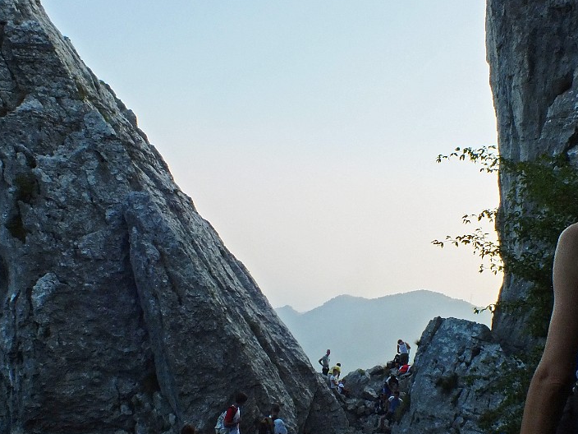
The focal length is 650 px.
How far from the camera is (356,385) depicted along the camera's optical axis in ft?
134

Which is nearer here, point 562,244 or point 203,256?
point 562,244

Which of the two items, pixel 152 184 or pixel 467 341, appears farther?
pixel 152 184

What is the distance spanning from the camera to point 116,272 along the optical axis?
94.3ft

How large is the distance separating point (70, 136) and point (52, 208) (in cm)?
394

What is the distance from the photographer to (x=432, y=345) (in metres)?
23.9

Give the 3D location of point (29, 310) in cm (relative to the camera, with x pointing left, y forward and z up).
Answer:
(1092, 2761, -400)

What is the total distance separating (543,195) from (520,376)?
396 centimetres

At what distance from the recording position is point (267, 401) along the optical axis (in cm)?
2589

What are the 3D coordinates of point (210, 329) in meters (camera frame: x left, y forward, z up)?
(3.24, 26.71, -4.70)

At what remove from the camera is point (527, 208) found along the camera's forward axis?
1481cm

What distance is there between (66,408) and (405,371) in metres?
17.2

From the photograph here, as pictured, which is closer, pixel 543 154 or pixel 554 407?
pixel 554 407

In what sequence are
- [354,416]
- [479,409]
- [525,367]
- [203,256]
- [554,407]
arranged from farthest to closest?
[354,416] > [203,256] > [479,409] > [525,367] > [554,407]

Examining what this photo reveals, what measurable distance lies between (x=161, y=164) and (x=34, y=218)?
825 cm

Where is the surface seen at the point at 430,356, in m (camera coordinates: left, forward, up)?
(-5.28, 23.46, -5.19)

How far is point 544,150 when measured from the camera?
79.7 feet

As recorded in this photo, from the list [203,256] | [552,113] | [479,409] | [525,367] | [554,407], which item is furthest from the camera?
[203,256]

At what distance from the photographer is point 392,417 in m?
32.1

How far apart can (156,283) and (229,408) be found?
8.63m

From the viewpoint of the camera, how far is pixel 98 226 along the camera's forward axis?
2947 cm

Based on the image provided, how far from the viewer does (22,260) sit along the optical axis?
28261 mm

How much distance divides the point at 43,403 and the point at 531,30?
2518 centimetres
